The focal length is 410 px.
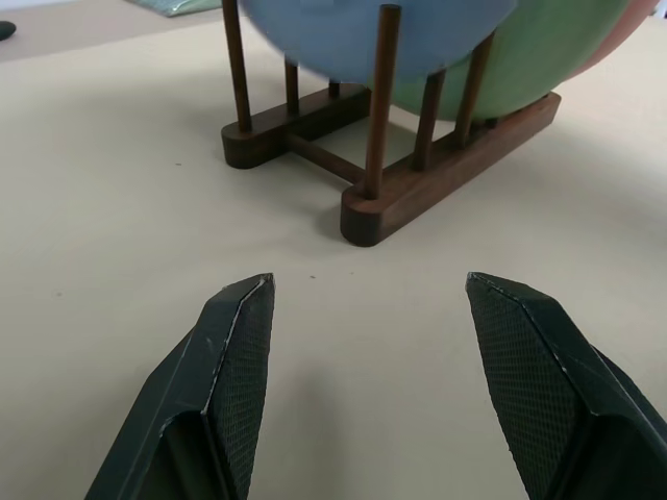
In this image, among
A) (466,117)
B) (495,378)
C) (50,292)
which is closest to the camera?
(495,378)

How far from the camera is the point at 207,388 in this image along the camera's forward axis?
0.199ft

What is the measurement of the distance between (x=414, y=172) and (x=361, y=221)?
1.79 inches

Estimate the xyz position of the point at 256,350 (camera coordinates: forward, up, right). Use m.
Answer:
(0.084, -0.020, -0.016)

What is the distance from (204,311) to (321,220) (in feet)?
0.442

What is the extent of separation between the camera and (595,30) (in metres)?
0.189

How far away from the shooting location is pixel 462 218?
0.693 feet

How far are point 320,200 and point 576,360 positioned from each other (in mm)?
167

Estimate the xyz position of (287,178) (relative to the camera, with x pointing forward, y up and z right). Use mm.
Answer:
(233, 41, -26)

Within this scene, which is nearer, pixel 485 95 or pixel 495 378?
pixel 495 378

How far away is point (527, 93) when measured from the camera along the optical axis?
0.222m

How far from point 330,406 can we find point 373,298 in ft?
0.171

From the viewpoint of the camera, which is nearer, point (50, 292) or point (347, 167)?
point (50, 292)

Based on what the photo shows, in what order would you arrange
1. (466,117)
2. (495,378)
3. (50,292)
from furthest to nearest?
(466,117)
(50,292)
(495,378)

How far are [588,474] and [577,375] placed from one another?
0.015 m

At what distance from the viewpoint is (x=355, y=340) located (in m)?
0.148

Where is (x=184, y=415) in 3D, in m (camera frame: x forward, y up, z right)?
(0.058, -0.023, -0.021)

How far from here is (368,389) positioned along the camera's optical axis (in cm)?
13.2

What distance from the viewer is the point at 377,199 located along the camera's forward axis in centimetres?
19.1

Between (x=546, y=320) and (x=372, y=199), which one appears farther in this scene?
(x=372, y=199)

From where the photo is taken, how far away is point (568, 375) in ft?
0.206

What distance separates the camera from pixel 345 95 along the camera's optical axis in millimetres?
279

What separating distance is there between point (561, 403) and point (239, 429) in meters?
0.052
